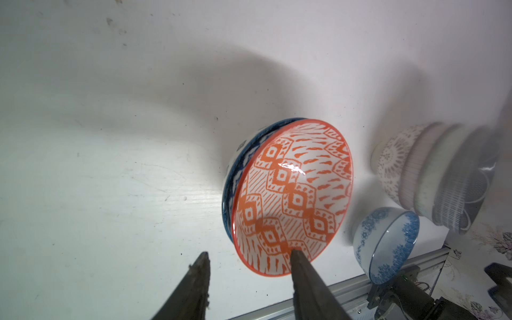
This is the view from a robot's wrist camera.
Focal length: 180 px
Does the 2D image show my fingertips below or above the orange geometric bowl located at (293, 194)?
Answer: Below
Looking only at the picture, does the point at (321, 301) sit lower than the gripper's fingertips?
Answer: Yes
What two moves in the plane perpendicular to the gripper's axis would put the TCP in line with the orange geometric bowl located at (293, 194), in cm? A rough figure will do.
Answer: Right 4 centimetres and down 3 centimetres
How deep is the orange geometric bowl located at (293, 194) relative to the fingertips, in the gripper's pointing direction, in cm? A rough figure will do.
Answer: 9 centimetres
